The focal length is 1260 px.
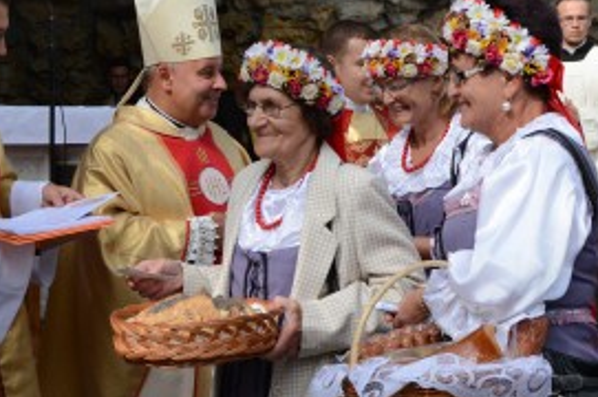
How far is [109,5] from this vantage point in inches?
428

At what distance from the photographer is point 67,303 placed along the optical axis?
13.4 feet

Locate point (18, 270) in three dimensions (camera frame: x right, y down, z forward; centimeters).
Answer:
(-70, 18, 312)

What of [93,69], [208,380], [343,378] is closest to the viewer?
[343,378]

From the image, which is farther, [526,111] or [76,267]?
[76,267]

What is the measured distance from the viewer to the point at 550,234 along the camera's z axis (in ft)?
9.00

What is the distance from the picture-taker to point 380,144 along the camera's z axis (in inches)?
216

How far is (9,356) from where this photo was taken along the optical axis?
369 centimetres

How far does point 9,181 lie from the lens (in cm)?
396

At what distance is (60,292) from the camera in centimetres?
410

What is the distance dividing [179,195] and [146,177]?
0.40ft

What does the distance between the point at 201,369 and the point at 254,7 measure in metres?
5.90

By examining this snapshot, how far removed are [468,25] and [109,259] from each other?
1412 millimetres

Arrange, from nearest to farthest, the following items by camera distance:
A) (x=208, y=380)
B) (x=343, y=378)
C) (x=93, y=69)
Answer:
(x=343, y=378) < (x=208, y=380) < (x=93, y=69)

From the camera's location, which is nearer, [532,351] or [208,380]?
[532,351]

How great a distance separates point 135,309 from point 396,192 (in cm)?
148

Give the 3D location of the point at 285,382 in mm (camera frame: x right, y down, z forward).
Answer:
(-35, 457, 3153)

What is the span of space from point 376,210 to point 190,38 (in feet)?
3.62

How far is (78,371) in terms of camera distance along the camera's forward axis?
4.07 metres

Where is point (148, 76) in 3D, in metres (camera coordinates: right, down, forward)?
(-0.51, -0.41, 4.21)

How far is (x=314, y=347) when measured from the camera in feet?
10.0

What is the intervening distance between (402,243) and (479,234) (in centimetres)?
47

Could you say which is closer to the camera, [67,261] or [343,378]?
[343,378]
